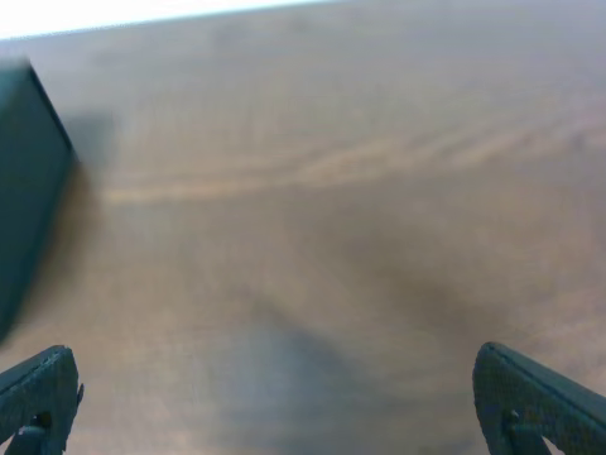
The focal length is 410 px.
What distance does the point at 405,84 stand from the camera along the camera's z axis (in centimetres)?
39.7

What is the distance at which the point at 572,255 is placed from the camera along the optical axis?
0.266m

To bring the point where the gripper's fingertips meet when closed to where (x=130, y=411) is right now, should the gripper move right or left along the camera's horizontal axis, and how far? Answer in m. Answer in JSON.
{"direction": "left", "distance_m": 0.080}

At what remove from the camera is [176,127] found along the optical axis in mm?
358

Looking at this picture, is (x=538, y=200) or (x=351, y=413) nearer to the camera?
(x=351, y=413)

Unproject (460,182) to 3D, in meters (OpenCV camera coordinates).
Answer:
(0.114, -0.033, 0.310)

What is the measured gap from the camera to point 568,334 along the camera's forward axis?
0.232 meters

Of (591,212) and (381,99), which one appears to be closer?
(591,212)

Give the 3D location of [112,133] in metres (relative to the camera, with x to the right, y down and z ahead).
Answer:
(-0.170, -0.084, 0.352)

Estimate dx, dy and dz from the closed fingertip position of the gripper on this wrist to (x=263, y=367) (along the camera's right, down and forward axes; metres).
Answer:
(-0.013, 0.040, 0.124)

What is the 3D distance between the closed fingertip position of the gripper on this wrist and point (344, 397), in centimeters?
12.8

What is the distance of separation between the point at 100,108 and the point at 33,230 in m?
0.166

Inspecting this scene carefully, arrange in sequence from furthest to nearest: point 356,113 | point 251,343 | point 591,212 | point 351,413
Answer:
point 356,113 > point 591,212 > point 251,343 > point 351,413

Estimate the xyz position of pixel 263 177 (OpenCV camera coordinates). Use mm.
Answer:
(-31, -38, 314)

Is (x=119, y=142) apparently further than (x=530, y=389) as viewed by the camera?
Yes

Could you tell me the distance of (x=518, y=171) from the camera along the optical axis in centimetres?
31.7

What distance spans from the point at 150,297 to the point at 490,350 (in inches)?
8.02

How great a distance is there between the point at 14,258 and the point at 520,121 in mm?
395

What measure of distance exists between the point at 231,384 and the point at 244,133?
21.4cm

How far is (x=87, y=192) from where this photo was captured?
0.999ft

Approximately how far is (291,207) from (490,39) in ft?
1.056

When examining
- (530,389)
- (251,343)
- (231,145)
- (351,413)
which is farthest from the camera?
(231,145)

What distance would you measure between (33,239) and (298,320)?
0.615ft

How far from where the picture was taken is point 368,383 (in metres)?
0.213

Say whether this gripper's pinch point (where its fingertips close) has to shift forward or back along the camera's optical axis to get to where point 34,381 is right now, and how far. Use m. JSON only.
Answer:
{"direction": "back", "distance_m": 0.019}

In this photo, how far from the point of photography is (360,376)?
0.216 meters

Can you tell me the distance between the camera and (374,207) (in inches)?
11.53
